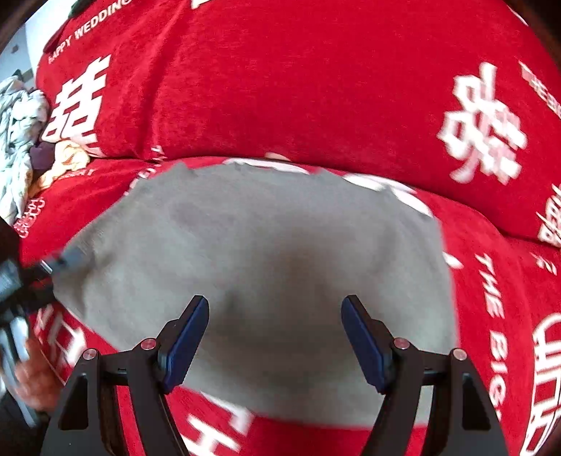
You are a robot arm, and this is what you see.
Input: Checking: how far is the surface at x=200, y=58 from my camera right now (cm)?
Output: 25.2 cm from the camera.
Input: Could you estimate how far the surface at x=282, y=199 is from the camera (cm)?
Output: Maybe 27.7 cm.
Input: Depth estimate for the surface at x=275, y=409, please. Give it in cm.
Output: 12.1 cm or so.
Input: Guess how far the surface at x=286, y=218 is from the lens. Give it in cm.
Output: Roughly 25.2 cm.
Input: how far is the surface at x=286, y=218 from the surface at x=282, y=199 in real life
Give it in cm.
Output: Just about 3.6 cm.
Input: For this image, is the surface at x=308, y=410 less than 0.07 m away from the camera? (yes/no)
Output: no
